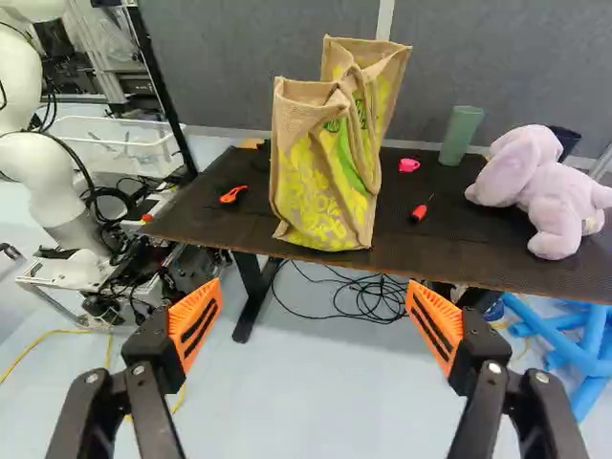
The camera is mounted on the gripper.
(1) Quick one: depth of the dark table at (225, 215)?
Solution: Around 58.3 centimetres
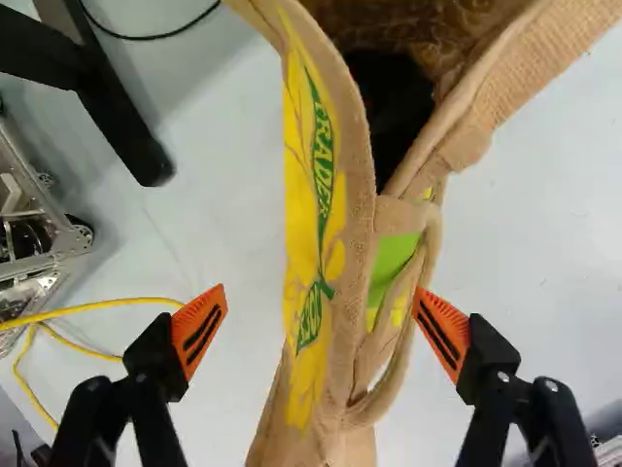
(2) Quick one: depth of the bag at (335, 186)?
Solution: Around 14.1 centimetres
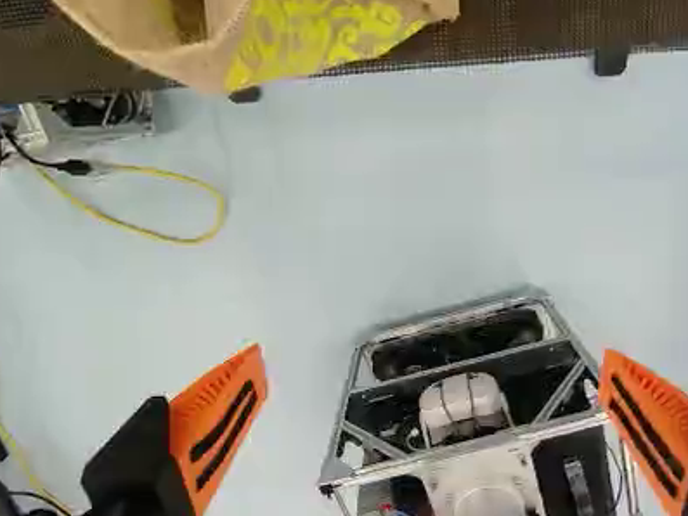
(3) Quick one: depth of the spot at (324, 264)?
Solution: Around 119.6 centimetres
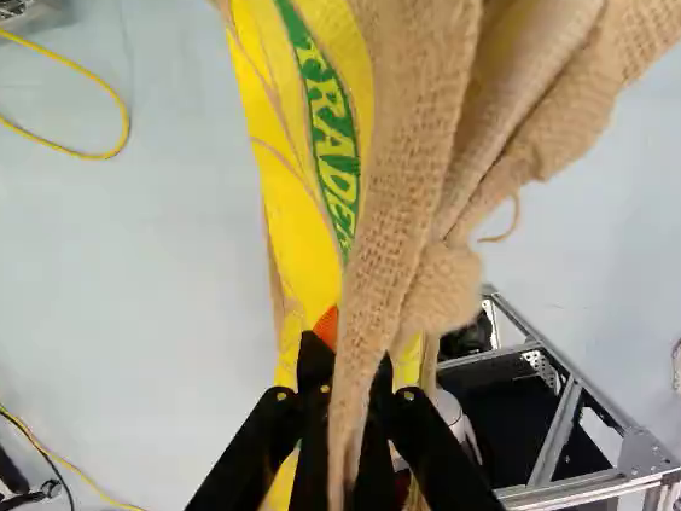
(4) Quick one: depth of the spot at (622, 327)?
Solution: Around 82.8 centimetres
